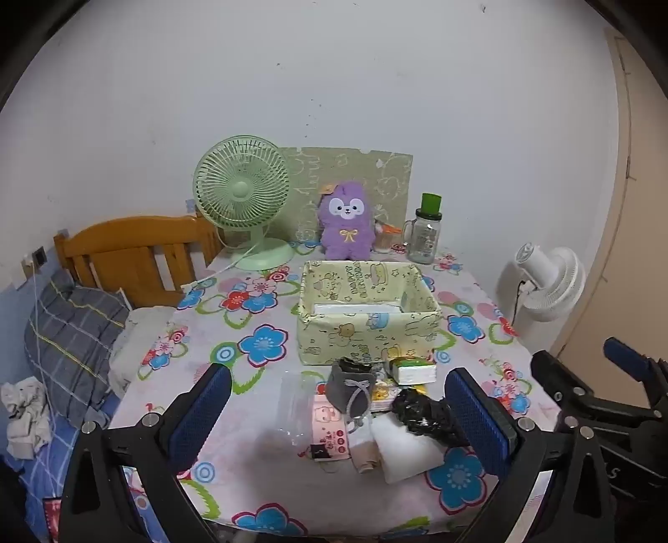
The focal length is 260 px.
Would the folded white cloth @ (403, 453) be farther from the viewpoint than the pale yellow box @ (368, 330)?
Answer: no
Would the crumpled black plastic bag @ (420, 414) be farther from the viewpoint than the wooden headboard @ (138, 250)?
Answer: no
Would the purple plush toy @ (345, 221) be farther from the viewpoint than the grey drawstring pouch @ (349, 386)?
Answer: yes
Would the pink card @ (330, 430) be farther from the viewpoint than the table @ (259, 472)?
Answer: yes
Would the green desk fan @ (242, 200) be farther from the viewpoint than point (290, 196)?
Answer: no
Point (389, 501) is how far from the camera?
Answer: About 8.2 in from the camera.
